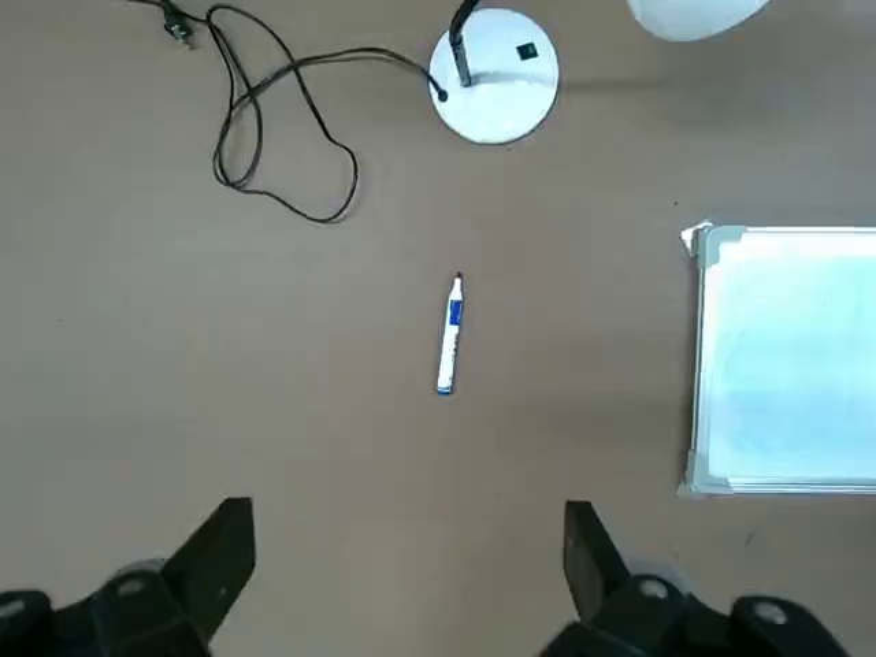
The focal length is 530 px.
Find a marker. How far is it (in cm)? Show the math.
Location: (455, 300)
Edges: (444, 393), (458, 272)
Span in the image = sqrt((458 - 444)**2 + (393 - 272)**2) = 122 px
Real span ~ 13.6 cm
Distance = focal length * real span / span in the image = 530 * 13.6 / 122 = 59.1 cm
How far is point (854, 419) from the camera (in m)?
0.58
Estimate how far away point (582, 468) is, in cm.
60.9
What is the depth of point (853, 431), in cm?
58.5
